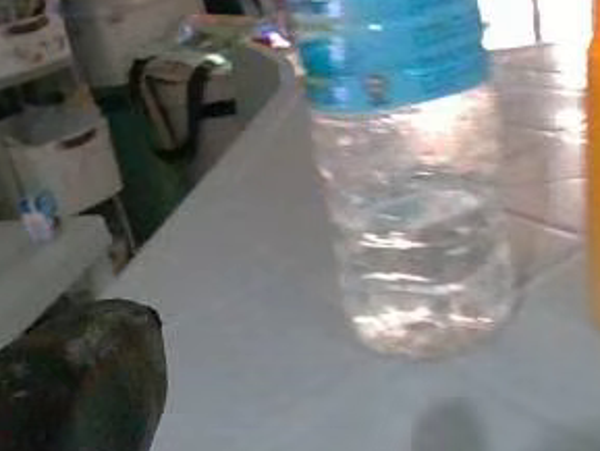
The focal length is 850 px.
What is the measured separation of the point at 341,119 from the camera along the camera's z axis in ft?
0.882

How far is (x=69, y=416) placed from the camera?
7.3 centimetres

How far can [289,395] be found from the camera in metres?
0.302

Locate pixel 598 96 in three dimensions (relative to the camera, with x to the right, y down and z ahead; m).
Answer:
(0.093, -0.040, 0.262)

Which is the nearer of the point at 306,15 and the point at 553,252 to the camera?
the point at 306,15

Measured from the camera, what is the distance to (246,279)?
40.2 cm

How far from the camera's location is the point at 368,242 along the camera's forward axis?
0.929 feet

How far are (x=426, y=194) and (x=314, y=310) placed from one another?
3.98 inches

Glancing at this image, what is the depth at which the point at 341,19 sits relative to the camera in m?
0.255

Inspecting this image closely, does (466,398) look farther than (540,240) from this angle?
No

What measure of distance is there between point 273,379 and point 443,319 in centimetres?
6.9

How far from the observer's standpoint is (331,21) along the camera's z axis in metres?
0.257

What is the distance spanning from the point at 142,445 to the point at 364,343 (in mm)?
219

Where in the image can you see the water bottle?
(397,90)

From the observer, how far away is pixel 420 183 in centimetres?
27.4

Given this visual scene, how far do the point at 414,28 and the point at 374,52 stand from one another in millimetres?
14

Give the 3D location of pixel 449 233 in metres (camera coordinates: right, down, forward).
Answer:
(0.050, 0.003, 0.284)
